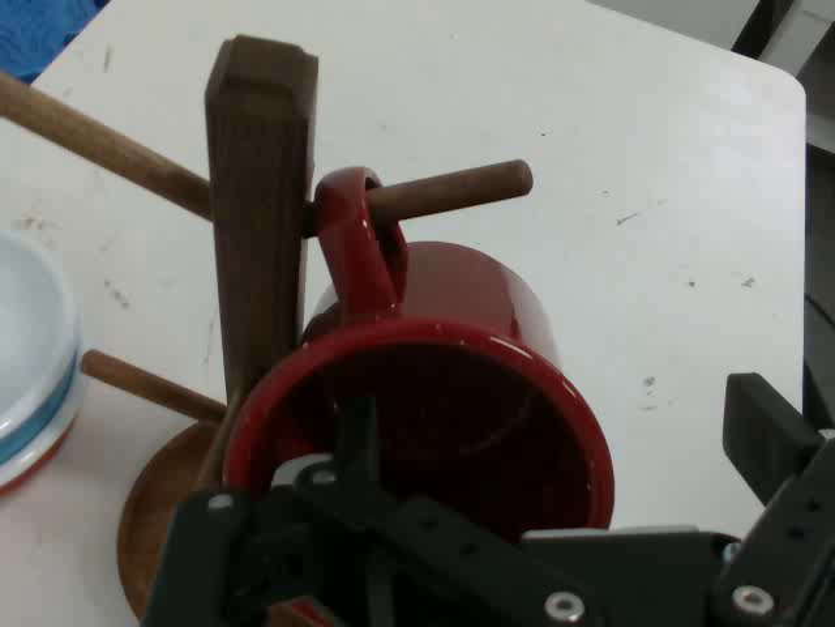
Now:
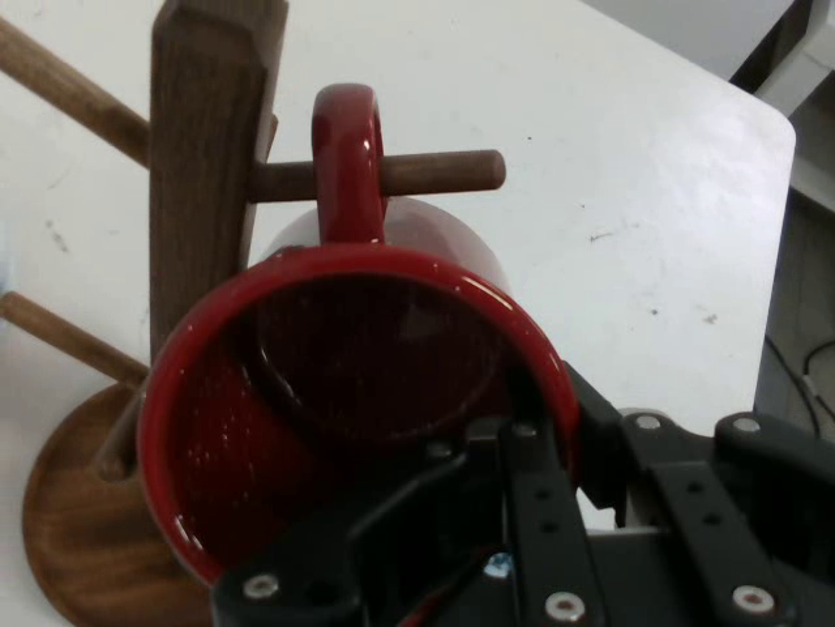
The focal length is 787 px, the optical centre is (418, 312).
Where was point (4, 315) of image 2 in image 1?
[87, 372]
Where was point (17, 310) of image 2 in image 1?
[99, 365]
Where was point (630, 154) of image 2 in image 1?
[645, 135]
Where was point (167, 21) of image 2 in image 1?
[217, 91]
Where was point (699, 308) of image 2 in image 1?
[735, 274]
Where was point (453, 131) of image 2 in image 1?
[468, 139]
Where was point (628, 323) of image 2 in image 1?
[666, 299]
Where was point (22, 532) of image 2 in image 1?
[124, 572]
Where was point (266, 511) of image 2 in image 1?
hidden
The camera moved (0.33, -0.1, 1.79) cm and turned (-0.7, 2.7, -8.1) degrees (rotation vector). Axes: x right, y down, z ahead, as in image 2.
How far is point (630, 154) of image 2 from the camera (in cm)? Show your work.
Same point in image 1: (645, 135)
Lens distortion: small
Without the rotation = (645, 135) rotated by (0.7, -2.7, 8.1) degrees = (629, 158)
Parallax in y = 158 − 154 = 4 px, too small to triangulate
Depth by eye ≈ 64.8 cm
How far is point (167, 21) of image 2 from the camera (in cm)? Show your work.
Same point in image 1: (217, 91)
Lens distortion: small
Without the rotation = (217, 91) rotated by (0.7, -2.7, 8.1) degrees = (211, 49)
Parallax in x = 211 − 167 = 44 px
Pixels from centre = 211 − 418 = -207 px
Depth = (focal length × move right − pixels from centre × move ahead) ÷ parallax = (787 × 0.33 − (-207) × 1.79) ÷ 44 = (259.71 − (-370.53)) ÷ 44 = 630.24 ÷ 44 = 14.3 cm
